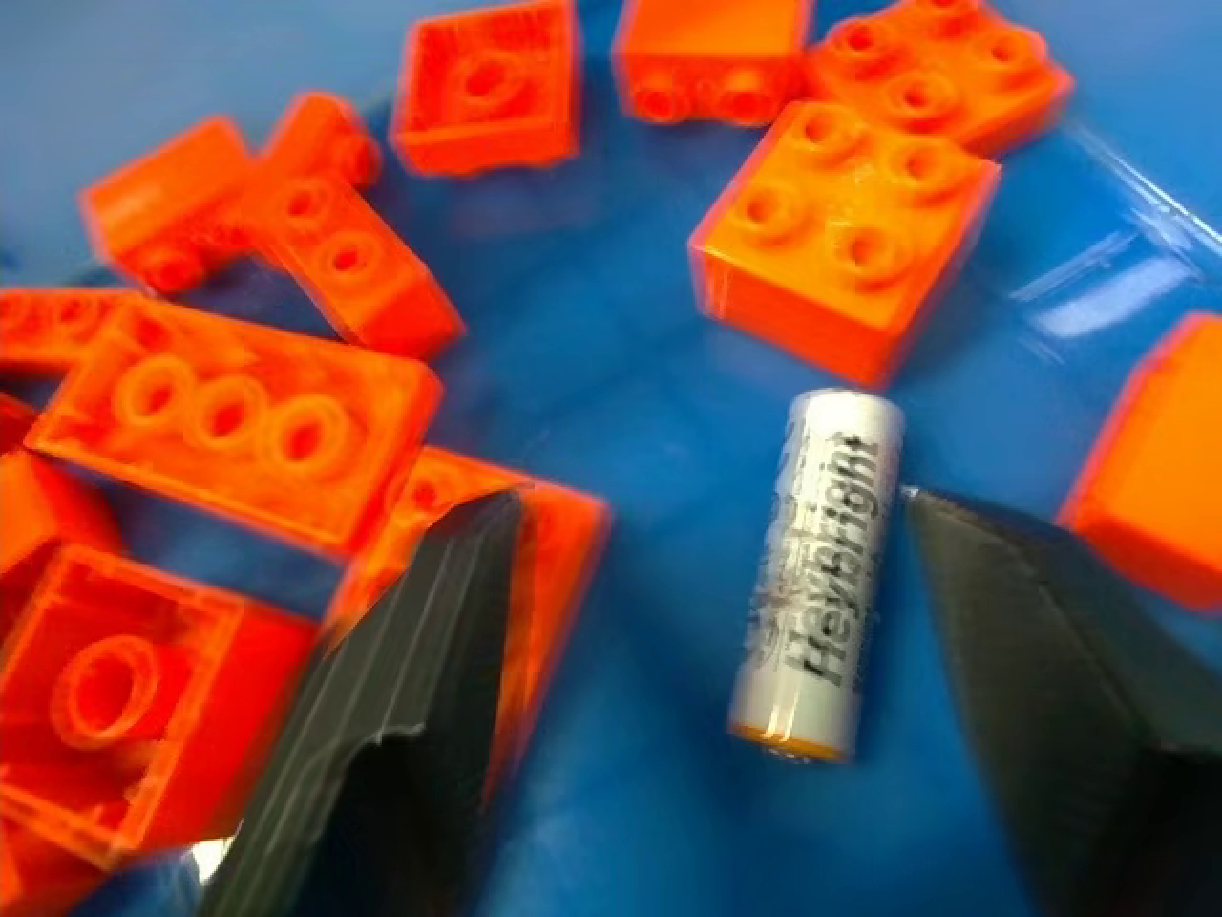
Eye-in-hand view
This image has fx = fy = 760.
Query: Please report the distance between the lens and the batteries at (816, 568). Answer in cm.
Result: 9.7 cm or so.
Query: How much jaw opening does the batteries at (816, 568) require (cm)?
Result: It measures about 1.5 cm.
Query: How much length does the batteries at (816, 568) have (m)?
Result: It's about 0.050 m long.
